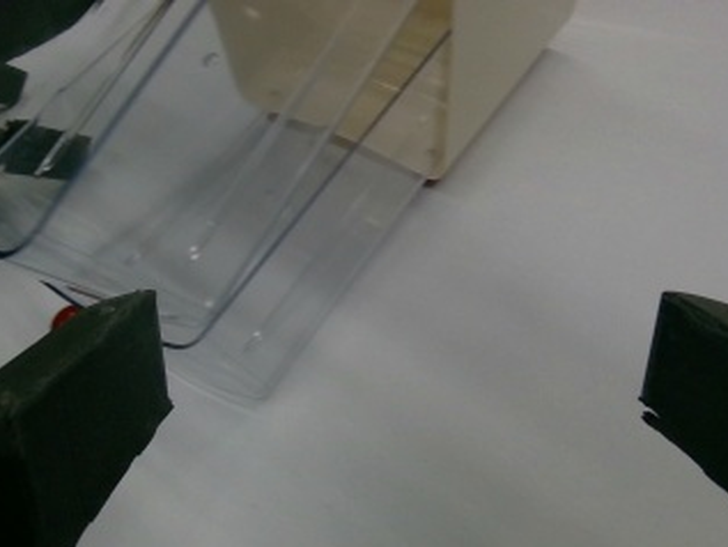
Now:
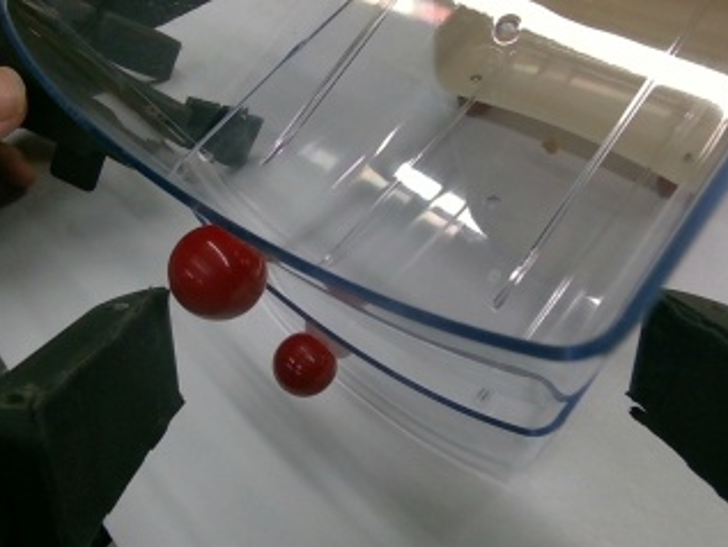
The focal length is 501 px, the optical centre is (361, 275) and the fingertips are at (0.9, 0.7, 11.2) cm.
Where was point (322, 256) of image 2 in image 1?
[132, 251]
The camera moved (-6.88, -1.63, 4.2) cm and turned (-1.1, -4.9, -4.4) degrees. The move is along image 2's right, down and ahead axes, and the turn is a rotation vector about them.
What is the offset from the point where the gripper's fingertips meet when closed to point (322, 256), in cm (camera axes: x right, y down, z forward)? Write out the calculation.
Match in image 1: (132, 251)
Lens distortion: small
Without the rotation = (132, 251) rotated by (1.1, 4.9, 4.4) degrees = (184, 227)
Shift in x = 184 - 322 = -138 px
Pixels from centre = 184 - 361 = -177 px
Depth = (focal length * move right - pixels from centre * move ahead) / shift = (501 * (-6.88) - (-177) * 4.2) / (-138) = (-3446.88 - (-743.4)) / (-138) = -2703.48 / (-138) = 19.6 cm
Right of the camera = (x - centre x) * depth / focal length = (322 - 361) * 19.6 / 501 = -1.5 cm
Down from the camera = (y - centre y) * depth / focal length = (256 - 275) * 19.6 / 501 = -0.7 cm
From the fingertips = (right, down, depth) - fingertips = (-1.5, -0.7, 19.6) - (0.9, 0.7, 11.2) = (-2.4, -1.4, 8.4) cm
Between the fingers? no
